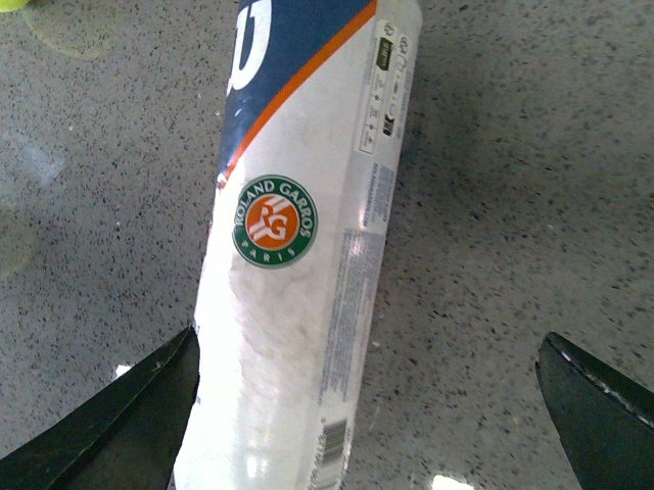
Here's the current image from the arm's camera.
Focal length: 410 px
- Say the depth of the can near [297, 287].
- 13.4 cm
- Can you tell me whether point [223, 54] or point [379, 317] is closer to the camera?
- Point [379, 317]
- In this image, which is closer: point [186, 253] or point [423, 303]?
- Point [423, 303]
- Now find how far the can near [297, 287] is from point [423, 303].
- 7.8 cm
